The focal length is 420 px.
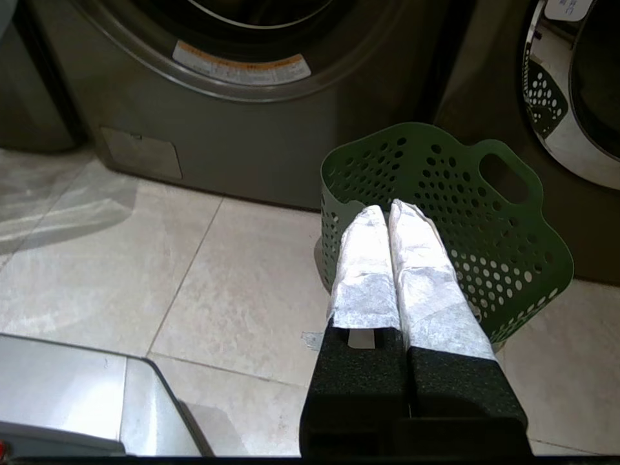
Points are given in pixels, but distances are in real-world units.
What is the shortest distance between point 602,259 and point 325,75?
0.701 m

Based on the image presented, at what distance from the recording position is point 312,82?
2.390ft

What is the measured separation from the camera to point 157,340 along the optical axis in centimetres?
79.2

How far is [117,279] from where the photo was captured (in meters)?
0.864

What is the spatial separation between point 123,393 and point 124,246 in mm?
479

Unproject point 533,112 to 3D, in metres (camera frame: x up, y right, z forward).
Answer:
(0.188, 0.350, 0.617)

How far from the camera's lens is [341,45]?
0.682 meters

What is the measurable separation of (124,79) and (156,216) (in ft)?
0.974

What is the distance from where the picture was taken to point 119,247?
2.990 feet

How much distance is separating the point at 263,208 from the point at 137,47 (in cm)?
40.8

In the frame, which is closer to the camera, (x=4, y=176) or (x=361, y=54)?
(x=361, y=54)

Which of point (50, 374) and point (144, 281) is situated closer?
point (50, 374)

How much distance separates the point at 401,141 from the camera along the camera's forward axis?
0.760 metres

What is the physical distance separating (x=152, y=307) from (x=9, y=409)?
0.353m

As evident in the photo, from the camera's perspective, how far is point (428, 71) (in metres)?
0.678

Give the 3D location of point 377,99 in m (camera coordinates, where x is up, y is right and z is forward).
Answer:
(0.233, 0.119, 0.723)

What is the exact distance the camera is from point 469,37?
1.939 feet

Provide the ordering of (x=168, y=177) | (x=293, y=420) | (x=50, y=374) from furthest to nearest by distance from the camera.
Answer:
(x=168, y=177), (x=293, y=420), (x=50, y=374)

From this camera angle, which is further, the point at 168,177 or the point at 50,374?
the point at 168,177

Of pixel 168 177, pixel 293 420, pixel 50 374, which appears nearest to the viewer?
pixel 50 374

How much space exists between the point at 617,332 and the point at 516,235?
1.447ft

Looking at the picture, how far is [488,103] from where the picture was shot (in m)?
0.649

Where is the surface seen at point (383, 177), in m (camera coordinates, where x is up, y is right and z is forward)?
(0.106, 0.143, 0.800)
